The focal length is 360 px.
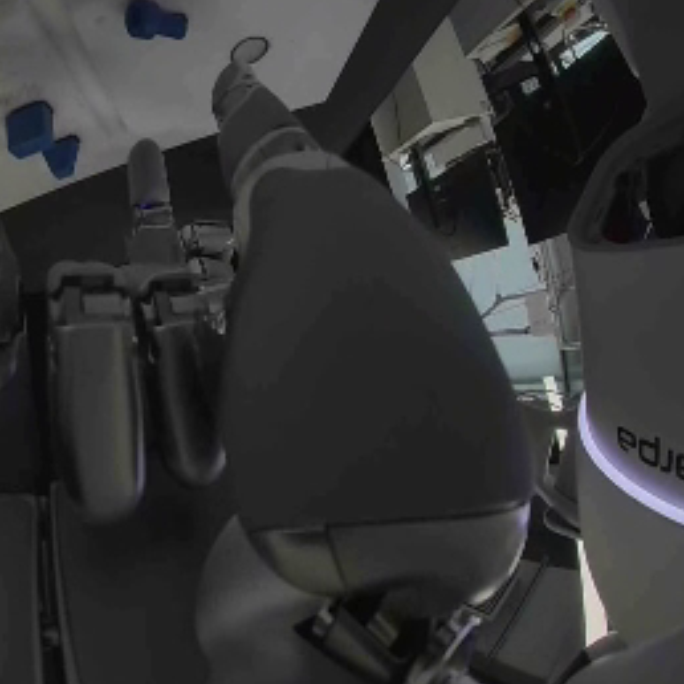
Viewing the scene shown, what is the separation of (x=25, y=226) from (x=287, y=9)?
289 mm

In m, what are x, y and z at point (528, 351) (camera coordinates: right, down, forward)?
(1.514, 0.123, 2.814)

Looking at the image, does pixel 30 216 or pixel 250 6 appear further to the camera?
pixel 30 216

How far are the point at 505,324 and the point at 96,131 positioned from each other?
3.158 m

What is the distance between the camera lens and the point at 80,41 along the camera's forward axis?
0.093 metres

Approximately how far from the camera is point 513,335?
2.850m

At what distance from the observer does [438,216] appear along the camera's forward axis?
167.6 cm

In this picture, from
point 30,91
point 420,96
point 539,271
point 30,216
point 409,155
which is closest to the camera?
point 30,91

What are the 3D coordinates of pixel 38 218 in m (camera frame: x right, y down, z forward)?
(-0.269, -0.077, 0.230)

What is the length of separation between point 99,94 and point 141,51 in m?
0.036

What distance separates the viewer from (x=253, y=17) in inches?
5.15

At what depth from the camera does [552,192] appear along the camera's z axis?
998 millimetres

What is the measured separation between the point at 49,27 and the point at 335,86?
222mm

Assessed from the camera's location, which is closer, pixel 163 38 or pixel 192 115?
pixel 163 38

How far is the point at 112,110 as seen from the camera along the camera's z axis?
0.145 meters

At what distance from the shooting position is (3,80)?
8.1 centimetres

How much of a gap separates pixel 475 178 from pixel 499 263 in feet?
4.882

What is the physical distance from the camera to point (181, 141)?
0.227 meters

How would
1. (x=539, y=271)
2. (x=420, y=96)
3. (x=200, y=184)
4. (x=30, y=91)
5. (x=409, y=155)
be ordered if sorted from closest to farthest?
(x=30, y=91) < (x=200, y=184) < (x=420, y=96) < (x=409, y=155) < (x=539, y=271)

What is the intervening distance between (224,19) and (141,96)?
0.061 metres

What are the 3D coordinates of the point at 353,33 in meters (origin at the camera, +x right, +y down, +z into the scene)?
(0.016, -0.150, 0.189)

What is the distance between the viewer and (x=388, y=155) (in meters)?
1.522

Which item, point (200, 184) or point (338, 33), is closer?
point (338, 33)
